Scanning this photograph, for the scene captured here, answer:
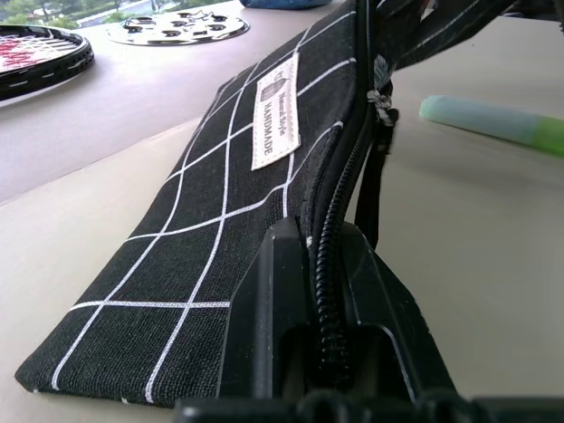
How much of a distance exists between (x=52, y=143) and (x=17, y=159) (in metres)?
0.03

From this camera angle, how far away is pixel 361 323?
61 mm

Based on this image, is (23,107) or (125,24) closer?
(23,107)

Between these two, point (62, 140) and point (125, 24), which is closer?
point (62, 140)

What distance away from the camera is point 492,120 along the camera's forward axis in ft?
0.81

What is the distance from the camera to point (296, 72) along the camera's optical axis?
0.16 m

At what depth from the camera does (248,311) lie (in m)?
0.06

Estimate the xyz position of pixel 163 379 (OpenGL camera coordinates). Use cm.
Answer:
(-3.4, -4.8, -10.2)

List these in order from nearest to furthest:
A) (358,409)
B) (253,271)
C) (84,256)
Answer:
(358,409), (253,271), (84,256)

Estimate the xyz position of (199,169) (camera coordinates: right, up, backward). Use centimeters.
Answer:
(-4.3, 2.2, -18.5)

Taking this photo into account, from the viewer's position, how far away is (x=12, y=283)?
5.94 inches

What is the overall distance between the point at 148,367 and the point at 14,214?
5.61 inches

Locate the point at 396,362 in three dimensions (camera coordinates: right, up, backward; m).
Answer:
(0.018, -0.024, -0.057)

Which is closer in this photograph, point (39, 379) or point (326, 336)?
point (326, 336)

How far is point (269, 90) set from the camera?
0.17 metres

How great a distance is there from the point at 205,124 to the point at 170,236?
97 millimetres

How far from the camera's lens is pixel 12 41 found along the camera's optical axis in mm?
392

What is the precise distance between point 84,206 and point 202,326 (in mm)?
126

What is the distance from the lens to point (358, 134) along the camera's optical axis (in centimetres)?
9.9

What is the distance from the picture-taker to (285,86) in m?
0.16

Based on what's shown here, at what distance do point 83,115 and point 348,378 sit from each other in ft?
0.99

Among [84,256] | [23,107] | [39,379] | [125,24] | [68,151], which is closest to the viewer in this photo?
[39,379]

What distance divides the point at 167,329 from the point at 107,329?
25 mm
